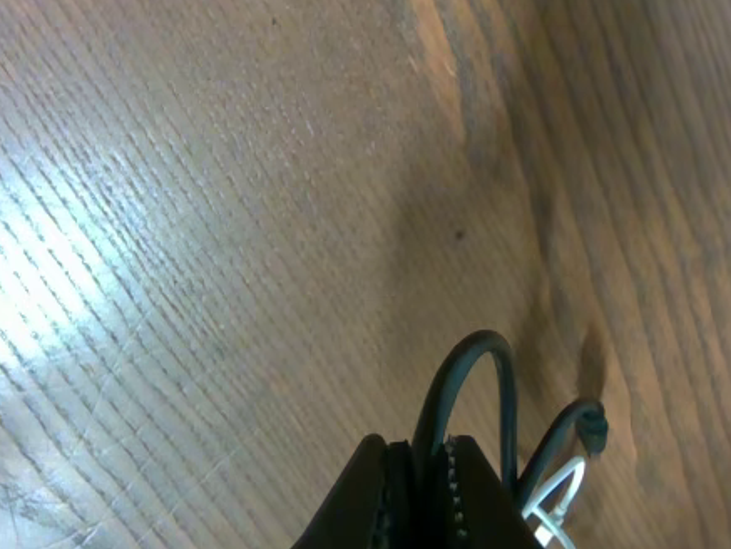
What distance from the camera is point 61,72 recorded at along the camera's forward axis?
167 millimetres

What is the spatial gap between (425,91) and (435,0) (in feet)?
0.096

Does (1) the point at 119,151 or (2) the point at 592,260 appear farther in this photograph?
(2) the point at 592,260

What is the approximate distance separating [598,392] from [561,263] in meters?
0.060

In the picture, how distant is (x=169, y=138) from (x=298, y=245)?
0.052 m

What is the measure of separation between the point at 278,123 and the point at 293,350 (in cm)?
7.7

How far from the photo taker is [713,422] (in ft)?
0.762

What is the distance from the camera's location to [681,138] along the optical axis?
0.202m

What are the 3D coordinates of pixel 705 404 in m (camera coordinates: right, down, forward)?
(0.153, 0.058, 0.229)

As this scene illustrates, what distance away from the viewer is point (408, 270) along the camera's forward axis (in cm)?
19.5

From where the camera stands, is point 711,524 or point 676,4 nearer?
point 676,4

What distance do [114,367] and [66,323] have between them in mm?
20

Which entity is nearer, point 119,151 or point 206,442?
point 119,151

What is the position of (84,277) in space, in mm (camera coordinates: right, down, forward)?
(-88, 1, 179)

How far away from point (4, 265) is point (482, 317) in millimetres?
157

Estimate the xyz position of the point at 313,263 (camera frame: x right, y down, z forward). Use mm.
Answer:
(-17, -4, 190)

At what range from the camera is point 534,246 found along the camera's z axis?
0.660 ft

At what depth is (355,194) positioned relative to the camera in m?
0.187

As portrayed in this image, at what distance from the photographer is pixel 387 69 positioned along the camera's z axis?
181mm

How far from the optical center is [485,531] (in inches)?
2.48

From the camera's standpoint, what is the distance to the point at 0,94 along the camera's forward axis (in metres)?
0.166

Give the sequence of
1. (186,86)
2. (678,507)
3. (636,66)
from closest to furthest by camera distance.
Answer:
(186,86), (636,66), (678,507)

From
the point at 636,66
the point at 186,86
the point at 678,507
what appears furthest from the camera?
the point at 678,507
